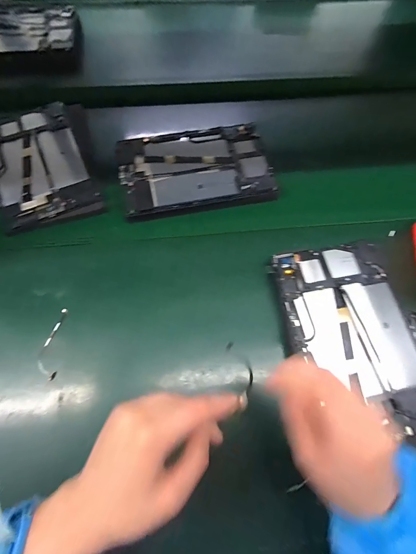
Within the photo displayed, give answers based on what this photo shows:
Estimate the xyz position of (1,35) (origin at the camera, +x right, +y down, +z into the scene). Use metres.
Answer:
(-0.411, -0.482, 0.567)

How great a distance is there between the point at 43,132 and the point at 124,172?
0.592ft

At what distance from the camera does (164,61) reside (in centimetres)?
115.5

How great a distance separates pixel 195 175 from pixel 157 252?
0.137 m

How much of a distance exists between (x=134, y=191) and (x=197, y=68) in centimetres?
113.8

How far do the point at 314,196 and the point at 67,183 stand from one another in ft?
1.290

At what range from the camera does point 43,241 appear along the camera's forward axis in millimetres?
404

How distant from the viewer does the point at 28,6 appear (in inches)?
23.94

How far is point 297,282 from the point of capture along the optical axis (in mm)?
380

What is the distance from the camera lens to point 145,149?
466 millimetres

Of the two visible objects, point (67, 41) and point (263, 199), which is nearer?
point (263, 199)

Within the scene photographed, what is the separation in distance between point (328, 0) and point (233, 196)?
70.6 cm

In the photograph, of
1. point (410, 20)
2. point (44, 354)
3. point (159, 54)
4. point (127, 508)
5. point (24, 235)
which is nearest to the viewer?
point (127, 508)

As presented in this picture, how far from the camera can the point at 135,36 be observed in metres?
1.037

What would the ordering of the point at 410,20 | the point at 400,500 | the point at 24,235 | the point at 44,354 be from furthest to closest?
the point at 410,20
the point at 24,235
the point at 44,354
the point at 400,500

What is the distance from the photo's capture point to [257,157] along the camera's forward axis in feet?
1.529

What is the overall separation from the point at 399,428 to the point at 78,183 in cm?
53.6

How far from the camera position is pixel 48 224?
415 mm

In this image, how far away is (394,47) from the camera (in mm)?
802

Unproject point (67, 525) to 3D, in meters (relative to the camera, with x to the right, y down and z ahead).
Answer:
(-0.092, 0.163, 0.187)

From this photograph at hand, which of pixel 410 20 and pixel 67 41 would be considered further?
pixel 410 20

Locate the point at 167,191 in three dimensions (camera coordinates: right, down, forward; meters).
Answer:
(-0.062, -0.131, 0.436)
